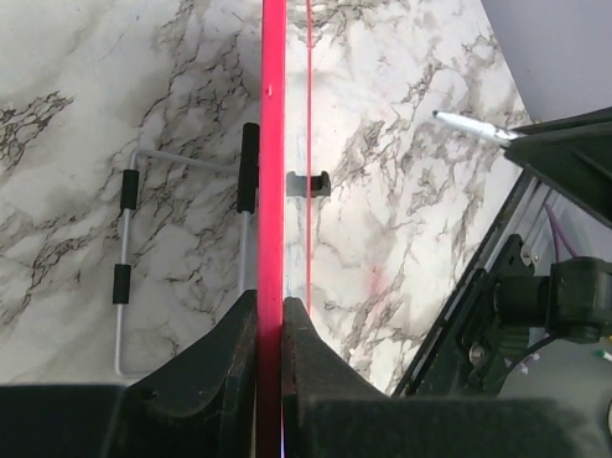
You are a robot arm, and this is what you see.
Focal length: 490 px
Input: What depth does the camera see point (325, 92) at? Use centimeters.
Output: 45.8 centimeters.
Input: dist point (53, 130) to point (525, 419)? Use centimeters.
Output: Roughly 32.4 centimeters.
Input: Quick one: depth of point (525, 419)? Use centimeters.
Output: Somewhere near 3.4 centimeters.
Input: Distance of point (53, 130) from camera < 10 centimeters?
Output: No.
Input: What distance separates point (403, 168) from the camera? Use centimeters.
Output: About 52.3 centimeters.
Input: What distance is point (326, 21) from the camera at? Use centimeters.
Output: It's 46.8 centimeters away.
